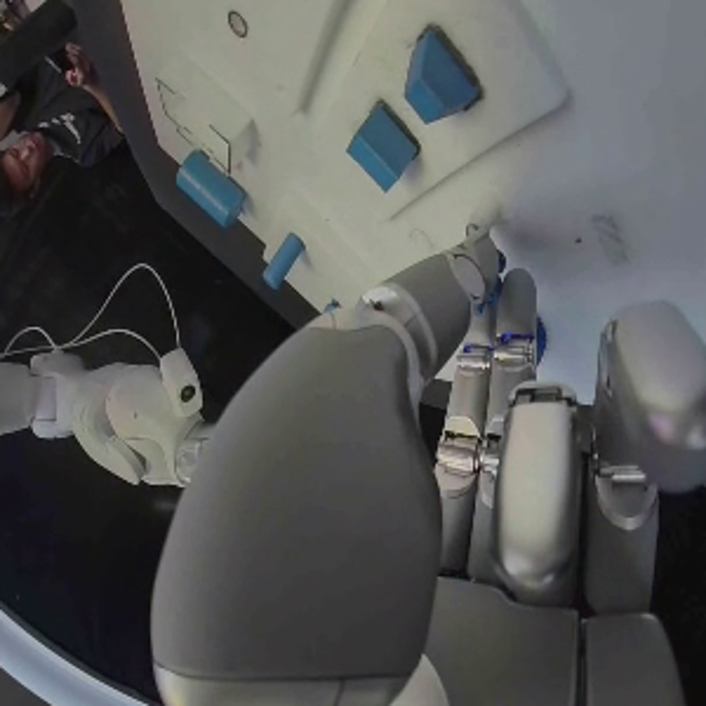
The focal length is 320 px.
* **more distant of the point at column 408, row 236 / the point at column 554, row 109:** The point at column 408, row 236.
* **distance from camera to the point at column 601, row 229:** 96 millimetres.
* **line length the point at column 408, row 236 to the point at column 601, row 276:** 109 millimetres.
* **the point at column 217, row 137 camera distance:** 185 millimetres.
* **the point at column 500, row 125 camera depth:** 87 millimetres.
